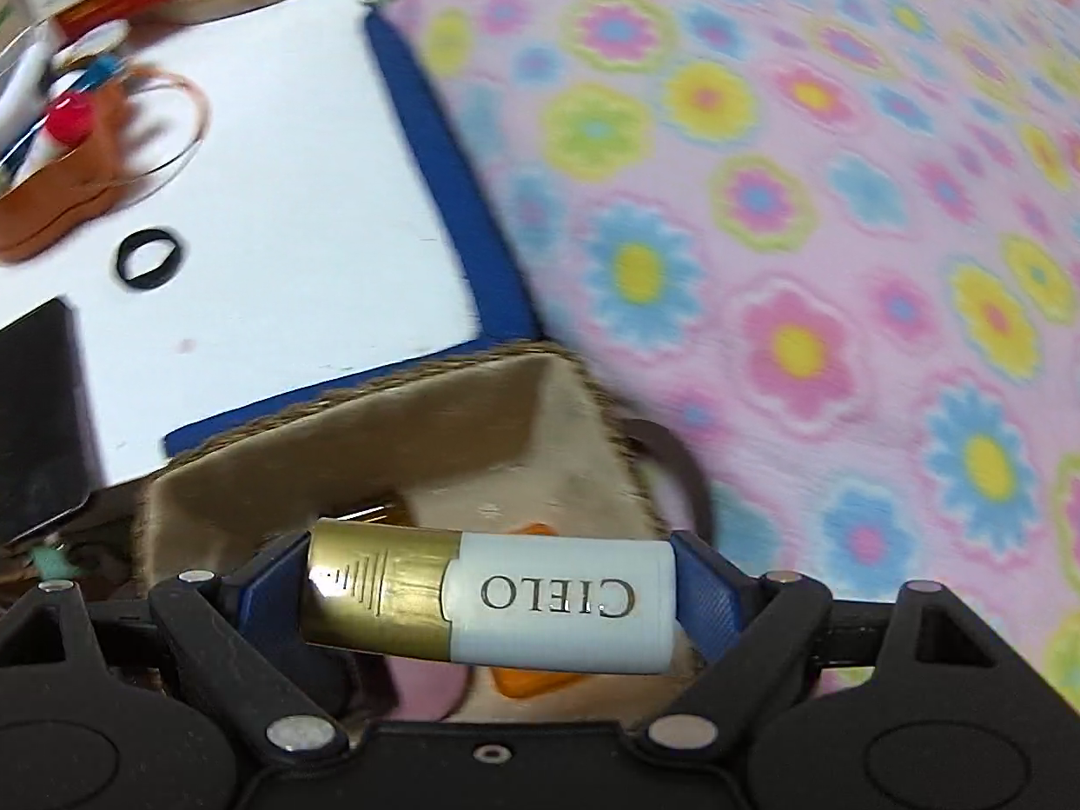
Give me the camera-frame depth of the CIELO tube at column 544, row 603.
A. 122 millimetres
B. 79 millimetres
A. 122 millimetres

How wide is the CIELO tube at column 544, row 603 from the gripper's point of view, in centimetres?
2.6 centimetres

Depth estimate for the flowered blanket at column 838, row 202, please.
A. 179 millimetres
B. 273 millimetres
B. 273 millimetres

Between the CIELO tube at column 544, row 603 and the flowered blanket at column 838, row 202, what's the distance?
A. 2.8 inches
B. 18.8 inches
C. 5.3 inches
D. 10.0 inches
D. 10.0 inches

